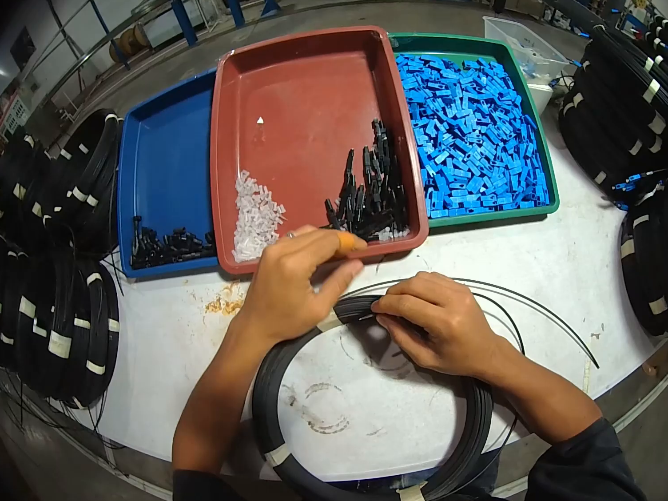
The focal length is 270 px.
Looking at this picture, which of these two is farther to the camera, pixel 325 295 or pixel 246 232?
pixel 246 232

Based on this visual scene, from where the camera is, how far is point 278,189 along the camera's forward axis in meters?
0.373

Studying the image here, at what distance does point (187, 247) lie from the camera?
38.4 centimetres

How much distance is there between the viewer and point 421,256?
1.126ft

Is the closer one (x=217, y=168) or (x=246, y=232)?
(x=217, y=168)

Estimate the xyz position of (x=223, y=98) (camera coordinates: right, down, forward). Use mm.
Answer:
(-170, -222, 336)

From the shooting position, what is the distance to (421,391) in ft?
0.910

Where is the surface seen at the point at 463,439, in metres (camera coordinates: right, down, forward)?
(0.147, 0.228, 0.241)

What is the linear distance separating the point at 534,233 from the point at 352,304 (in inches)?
11.49

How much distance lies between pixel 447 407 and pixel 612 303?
31.8cm

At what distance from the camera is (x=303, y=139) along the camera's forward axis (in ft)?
1.205

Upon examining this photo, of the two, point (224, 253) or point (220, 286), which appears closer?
point (224, 253)

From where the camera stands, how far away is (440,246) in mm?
346

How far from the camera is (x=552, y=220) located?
0.327m

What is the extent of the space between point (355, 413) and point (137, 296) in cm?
40.4

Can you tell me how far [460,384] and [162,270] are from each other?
452mm

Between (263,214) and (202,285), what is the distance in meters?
0.141

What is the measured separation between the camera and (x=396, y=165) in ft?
1.141

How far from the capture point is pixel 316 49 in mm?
348

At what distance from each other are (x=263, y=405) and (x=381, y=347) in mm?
155

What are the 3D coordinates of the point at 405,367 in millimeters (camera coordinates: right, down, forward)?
(82, 138, 293)
